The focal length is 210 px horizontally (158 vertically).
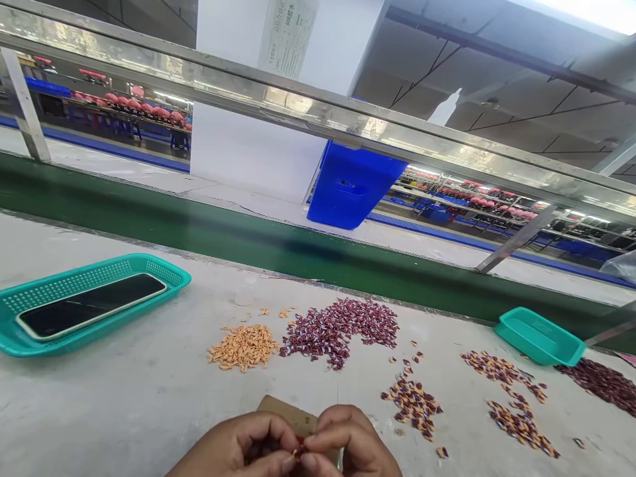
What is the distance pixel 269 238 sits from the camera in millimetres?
766

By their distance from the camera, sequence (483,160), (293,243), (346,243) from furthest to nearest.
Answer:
(346,243) → (293,243) → (483,160)

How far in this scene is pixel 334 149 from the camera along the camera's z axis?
78.8 centimetres

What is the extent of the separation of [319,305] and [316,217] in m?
0.627

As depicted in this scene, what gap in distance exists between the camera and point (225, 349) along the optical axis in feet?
1.089

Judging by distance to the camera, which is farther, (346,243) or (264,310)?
(346,243)

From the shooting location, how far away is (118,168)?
97.7cm

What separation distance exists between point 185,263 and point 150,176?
813 millimetres

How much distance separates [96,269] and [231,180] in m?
1.015

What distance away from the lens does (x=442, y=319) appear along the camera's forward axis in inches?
22.74

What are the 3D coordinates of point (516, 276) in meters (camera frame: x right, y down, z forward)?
(1.091, 0.278, 1.178)

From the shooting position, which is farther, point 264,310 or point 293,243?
point 293,243

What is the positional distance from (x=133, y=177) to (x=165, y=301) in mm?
890

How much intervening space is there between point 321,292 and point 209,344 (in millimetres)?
270

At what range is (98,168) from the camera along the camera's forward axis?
0.894 meters

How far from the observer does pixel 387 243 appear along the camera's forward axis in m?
1.044

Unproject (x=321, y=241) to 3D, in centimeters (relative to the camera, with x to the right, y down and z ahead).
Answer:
(1.3, 1.3, 85.0)

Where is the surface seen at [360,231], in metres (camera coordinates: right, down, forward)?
(0.219, -0.048, 1.086)

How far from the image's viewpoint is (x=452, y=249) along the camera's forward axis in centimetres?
126.2

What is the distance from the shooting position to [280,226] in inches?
33.99

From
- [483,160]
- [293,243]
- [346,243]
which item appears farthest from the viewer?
[346,243]

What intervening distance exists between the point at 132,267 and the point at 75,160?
3.290ft
